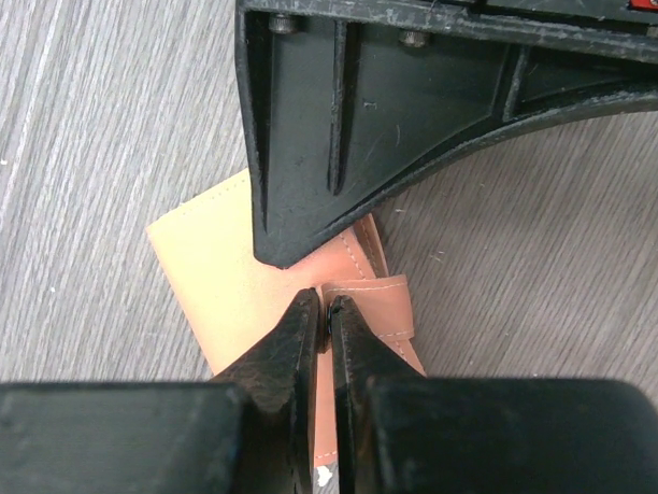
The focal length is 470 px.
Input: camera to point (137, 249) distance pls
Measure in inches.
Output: approximately 7.3 inches
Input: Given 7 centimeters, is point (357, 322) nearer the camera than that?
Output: no
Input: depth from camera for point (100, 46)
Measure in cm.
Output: approximately 17.2 centimeters
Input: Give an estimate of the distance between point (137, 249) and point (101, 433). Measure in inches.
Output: approximately 6.5 inches
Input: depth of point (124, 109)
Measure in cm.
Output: approximately 17.5 centimeters
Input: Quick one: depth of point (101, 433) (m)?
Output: approximately 0.032 meters
